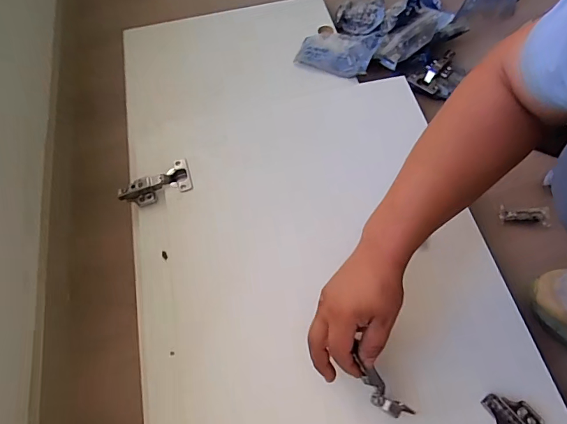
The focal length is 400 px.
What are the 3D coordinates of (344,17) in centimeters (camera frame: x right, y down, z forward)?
(13.4, -42.7, 88.2)

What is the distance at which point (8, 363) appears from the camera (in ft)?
2.398

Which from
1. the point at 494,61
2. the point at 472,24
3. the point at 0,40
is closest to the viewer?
the point at 494,61

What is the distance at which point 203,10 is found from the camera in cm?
112.5

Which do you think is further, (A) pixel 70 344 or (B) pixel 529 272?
(B) pixel 529 272

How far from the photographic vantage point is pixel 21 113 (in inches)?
74.64

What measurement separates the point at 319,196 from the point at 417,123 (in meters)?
0.232

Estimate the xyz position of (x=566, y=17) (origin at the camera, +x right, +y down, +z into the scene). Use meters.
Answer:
(0.224, -0.154, 0.318)

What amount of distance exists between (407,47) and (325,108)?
0.689 feet

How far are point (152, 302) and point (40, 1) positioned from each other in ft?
4.521

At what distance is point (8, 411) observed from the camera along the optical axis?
72.1 centimetres

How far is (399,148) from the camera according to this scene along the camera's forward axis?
76.9 centimetres

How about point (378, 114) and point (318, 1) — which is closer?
point (378, 114)

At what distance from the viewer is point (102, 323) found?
0.616 m

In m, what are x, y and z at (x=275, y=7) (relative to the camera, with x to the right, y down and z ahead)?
(-0.018, -0.459, 0.899)

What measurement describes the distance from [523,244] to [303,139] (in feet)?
1.353

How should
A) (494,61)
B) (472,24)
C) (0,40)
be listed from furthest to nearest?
(0,40) → (472,24) → (494,61)

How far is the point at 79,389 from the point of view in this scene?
57.4 centimetres

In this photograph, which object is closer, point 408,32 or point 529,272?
point 529,272

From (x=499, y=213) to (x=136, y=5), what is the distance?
106.0 centimetres

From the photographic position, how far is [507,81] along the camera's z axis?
38.4 centimetres

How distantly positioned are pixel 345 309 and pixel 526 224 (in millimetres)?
408

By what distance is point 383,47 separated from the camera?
0.791 metres
